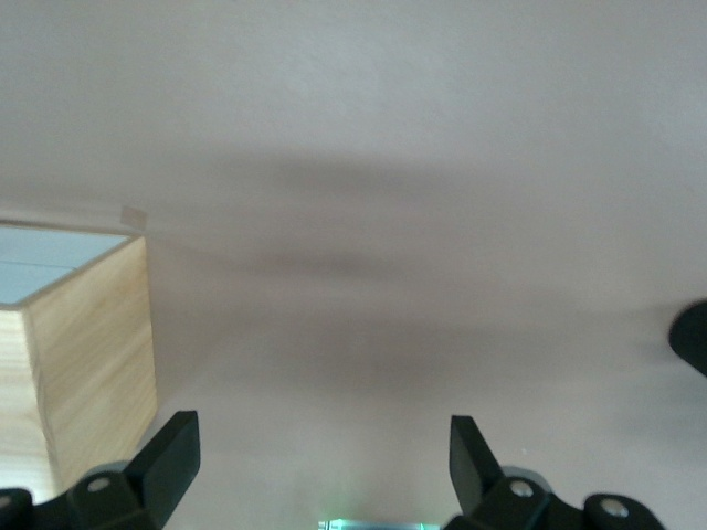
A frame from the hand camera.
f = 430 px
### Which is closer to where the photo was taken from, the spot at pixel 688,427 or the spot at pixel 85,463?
The spot at pixel 85,463 is in front.

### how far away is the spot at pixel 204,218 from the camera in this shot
49.7 centimetres.

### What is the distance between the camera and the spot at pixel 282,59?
Maybe 43.9 centimetres.

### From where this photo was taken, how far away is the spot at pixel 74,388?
I'd estimate 38.5 centimetres.

